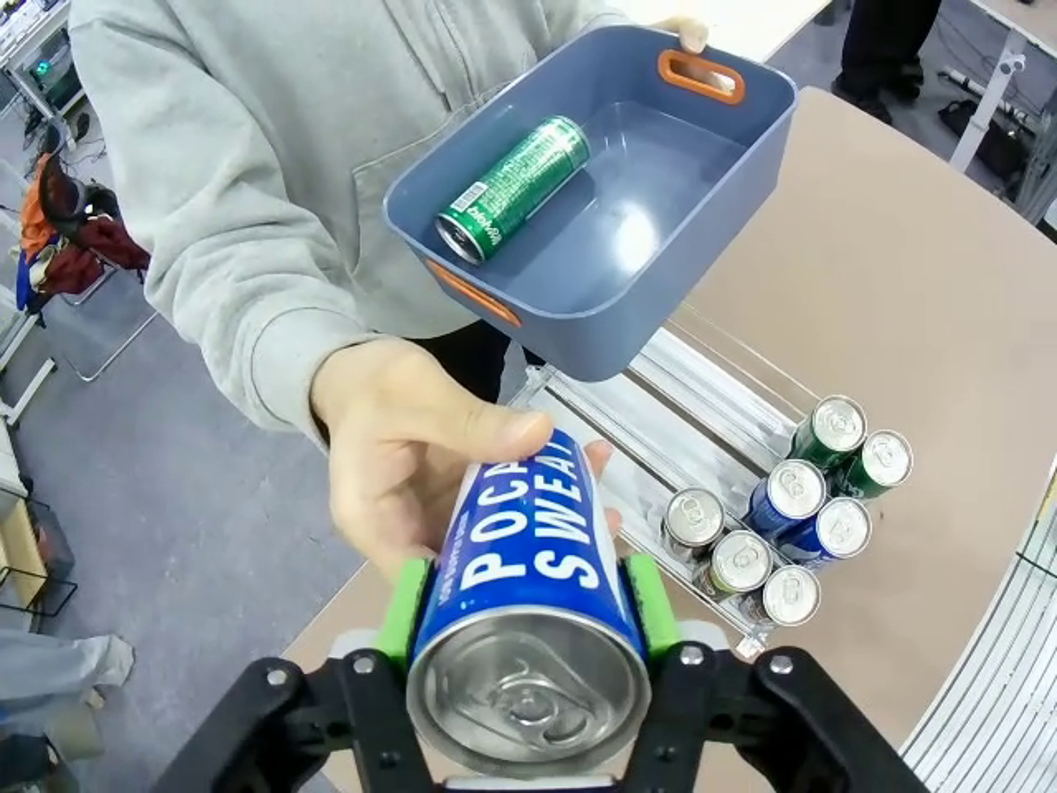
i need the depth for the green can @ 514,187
16.8 inches

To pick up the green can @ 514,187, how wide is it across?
1.9 inches

